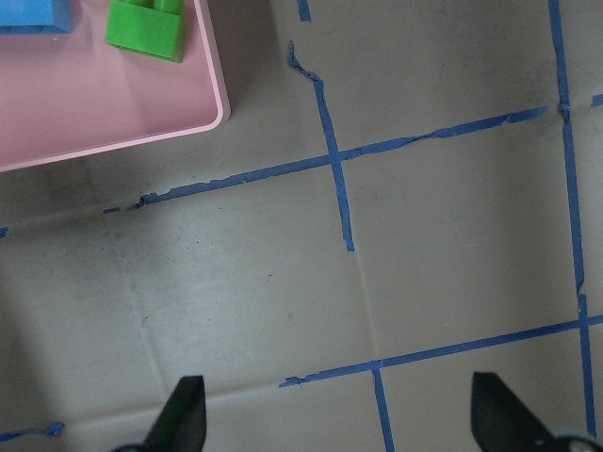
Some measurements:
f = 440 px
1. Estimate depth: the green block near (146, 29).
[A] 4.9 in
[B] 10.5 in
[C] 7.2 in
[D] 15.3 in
[D]
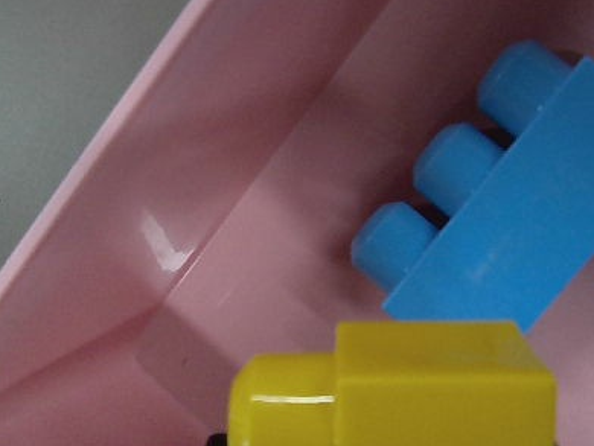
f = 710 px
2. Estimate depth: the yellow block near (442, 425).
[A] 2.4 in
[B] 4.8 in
[B]
